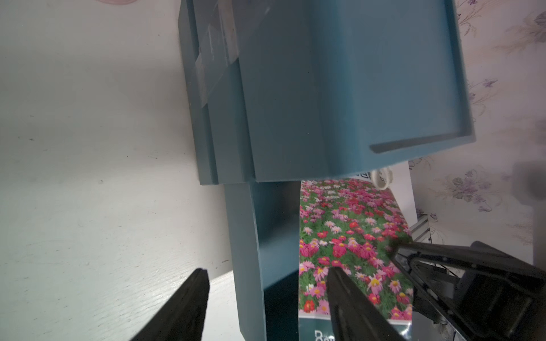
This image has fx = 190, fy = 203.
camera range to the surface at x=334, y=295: 87 mm
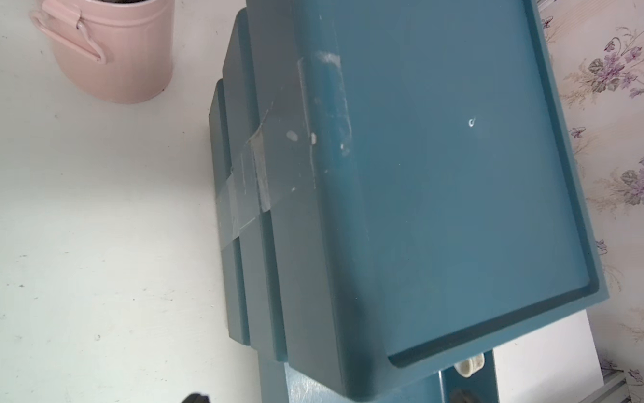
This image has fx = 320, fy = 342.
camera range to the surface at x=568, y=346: 526 mm
